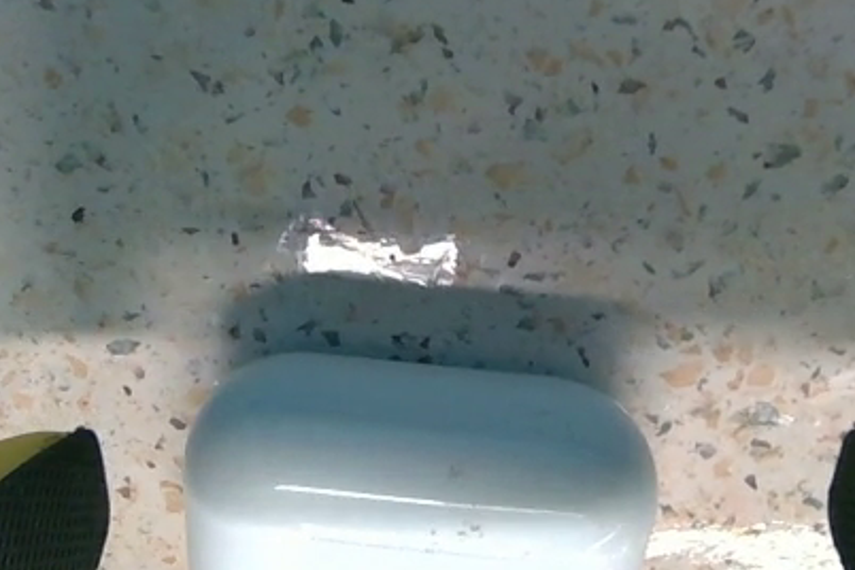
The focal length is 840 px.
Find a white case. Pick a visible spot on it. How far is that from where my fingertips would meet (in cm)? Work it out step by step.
Where the fingertips would meet: pixel (466, 475), depth ~ 9.3 cm
White case: pixel (420, 500), depth ~ 9.9 cm
Forward = object depth - fingertip depth = 9.9 - 9.3 = 0.6 cm
Right of the fingertips ~ -0.5 cm
Down from the fingertips ~ 0.5 cm
Straight-line distance = sqrt(forward**2 + right**2 + down**2) = sqrt(0.6**2 + (-0.5)**2 + 0.5**2) = 0.9 cm
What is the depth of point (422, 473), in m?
0.099
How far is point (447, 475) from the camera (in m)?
0.099
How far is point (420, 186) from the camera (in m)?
0.104
